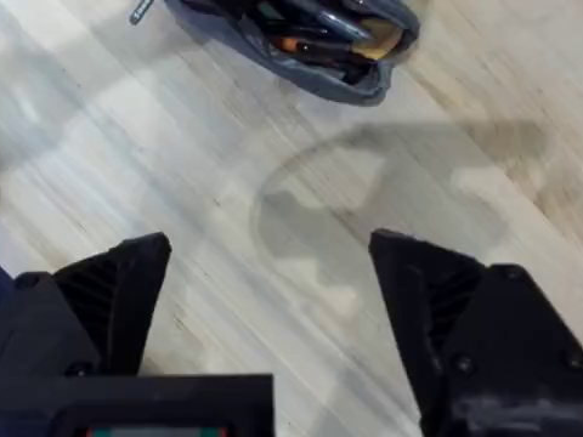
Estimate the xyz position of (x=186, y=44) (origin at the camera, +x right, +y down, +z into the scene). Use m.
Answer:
(-0.100, -0.165, 0.413)

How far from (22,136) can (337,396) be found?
1.408 feet

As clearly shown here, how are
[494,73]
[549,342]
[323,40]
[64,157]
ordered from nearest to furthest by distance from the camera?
[549,342], [323,40], [494,73], [64,157]

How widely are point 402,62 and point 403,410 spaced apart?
34.1cm

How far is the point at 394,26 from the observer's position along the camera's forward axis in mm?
352

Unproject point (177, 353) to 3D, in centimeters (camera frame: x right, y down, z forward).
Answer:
(-12.5, 14.8, 48.3)

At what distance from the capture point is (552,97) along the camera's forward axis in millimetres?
386

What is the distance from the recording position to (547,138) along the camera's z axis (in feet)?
1.289

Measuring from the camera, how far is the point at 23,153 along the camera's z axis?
45.6 centimetres

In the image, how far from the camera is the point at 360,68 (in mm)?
363

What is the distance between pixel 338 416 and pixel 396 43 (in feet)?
1.213

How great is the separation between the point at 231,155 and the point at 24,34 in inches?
9.59

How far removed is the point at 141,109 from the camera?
431 mm

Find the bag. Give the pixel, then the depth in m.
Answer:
(351, 67), 0.363 m

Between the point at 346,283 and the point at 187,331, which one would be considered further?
the point at 187,331

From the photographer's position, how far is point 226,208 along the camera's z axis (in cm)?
44.2

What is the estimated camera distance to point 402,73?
0.396m

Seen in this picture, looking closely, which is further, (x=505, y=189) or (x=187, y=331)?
(x=187, y=331)
